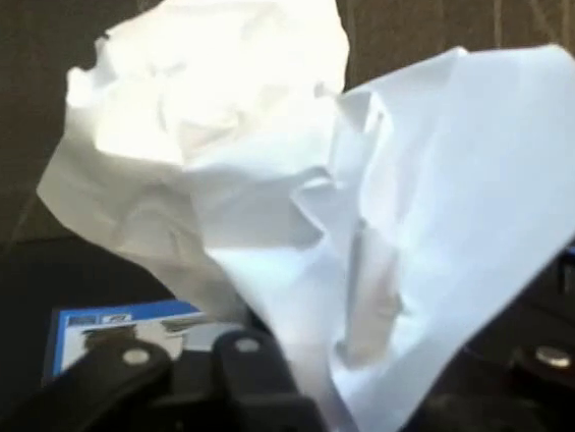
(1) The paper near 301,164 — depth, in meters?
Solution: 0.137 meters, roughly.
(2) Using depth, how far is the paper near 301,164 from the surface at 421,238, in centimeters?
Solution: About 2.5 centimeters apart.
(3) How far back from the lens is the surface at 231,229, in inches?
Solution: Depth: 5.5 inches.
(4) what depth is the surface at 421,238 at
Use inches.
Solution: Somewhere near 5.2 inches.
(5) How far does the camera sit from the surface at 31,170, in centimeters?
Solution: It's 104.9 centimeters away.
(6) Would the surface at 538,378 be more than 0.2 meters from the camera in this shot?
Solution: nope
